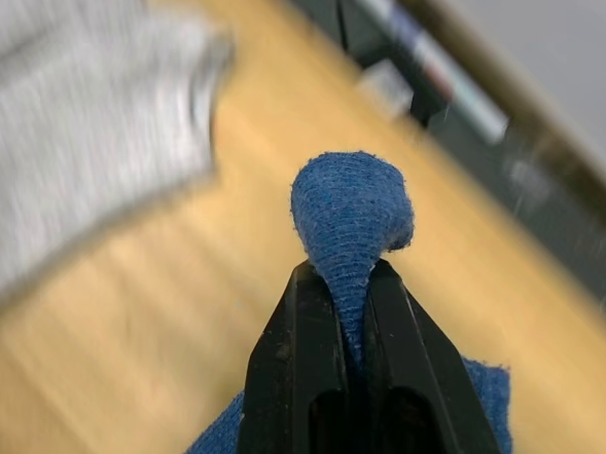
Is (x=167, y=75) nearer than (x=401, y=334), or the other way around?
(x=401, y=334)

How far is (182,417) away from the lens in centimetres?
15.6

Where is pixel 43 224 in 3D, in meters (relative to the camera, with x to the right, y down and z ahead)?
(-0.103, -0.001, 0.157)

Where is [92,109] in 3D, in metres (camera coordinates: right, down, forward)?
(-0.089, -0.050, 0.168)

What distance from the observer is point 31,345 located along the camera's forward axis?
0.154 m

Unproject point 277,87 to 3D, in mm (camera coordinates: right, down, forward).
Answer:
(-12, -66, 189)

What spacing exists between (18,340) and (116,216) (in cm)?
6.0

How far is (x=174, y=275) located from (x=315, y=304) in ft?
0.363

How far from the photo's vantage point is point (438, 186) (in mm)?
185

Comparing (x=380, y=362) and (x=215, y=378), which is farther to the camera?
(x=215, y=378)

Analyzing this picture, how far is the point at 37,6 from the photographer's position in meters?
0.172

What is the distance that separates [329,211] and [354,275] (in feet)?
0.047

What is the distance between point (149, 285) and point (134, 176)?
0.046m

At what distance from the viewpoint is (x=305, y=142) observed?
0.186m

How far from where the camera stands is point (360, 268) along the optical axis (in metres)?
0.075

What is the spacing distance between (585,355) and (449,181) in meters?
0.097

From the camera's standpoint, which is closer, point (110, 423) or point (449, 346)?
point (449, 346)

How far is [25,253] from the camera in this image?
0.155m

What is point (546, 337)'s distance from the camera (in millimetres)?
174

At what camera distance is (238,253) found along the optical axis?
0.173 metres

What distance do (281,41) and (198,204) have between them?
92 millimetres
